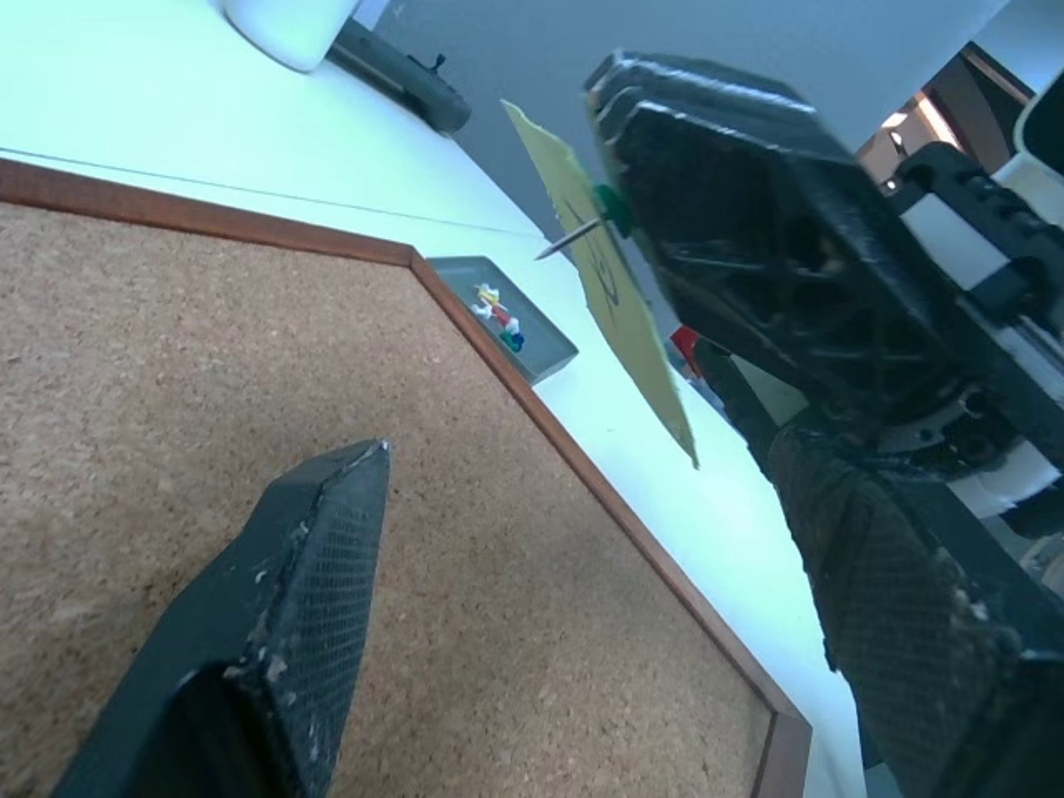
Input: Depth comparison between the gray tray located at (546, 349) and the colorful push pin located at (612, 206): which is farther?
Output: the gray tray
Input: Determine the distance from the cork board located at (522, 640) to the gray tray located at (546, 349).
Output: 9.1 inches
